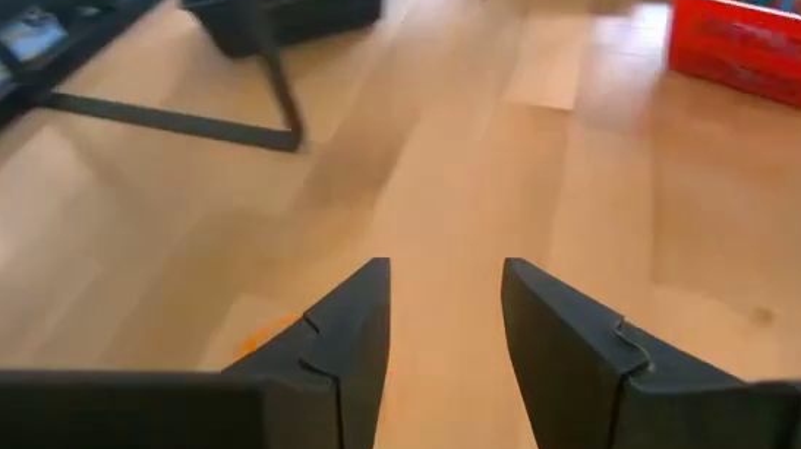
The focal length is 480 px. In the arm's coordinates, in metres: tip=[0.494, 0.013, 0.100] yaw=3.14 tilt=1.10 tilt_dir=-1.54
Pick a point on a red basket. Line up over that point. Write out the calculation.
Red basket: pixel (788, 56)
Going straight down, the gripper lands at: (447, 426)
Offset right in the picture ≈ 0.200 m
Offset up in the picture ≈ 0.170 m
Picture right, in the arm's axes = (cos(yaw), sin(yaw)) = (cos(3.14), sin(3.14)) = (-1.000, 0.002)
Picture up, in the arm's axes = (-sin(yaw), cos(yaw)) = (-0.002, -1.000)
Move = offset right × picture right + offset up × picture up = 0.200 × (-1.000, 0.002) + 0.170 × (-0.002, -1.000) = (-0.200, -0.170) m
Target = tip + move = (0.494, 0.013) + (-0.200, -0.170) = (0.294, -0.157) m
Distance to move = √((-0.200)² + (-0.170)²) = 0.262 m
Lined up to begin with (within 0.02 m)? 0.262 ≥ 0.02, so no
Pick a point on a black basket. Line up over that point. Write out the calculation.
Black basket: pixel (319, 3)
Going straight down, the gripper lands at: (447, 426)
Offset right in the picture ≈ -0.073 m
Offset up in the picture ≈ 0.283 m
Picture right, in the arm's axes = (cos(yaw), sin(yaw)) = (cos(3.14), sin(3.14)) = (-1.000, 0.002)
Picture up, in the arm's axes = (-sin(yaw), cos(yaw)) = (-0.002, -1.000)
Move = offset right × picture right + offset up × picture up = -0.073 × (-1.000, 0.002) + 0.283 × (-0.002, -1.000) = (0.072, -0.283) m
Target = tip + move = (0.494, 0.013) + (0.072, -0.283) = (0.566, -0.270) m
Distance to move = √(0.072² + (-0.283)²) = 0.292 m
Lined up to begin with (within 0.02 m)? 0.292 ≥ 0.02, so no
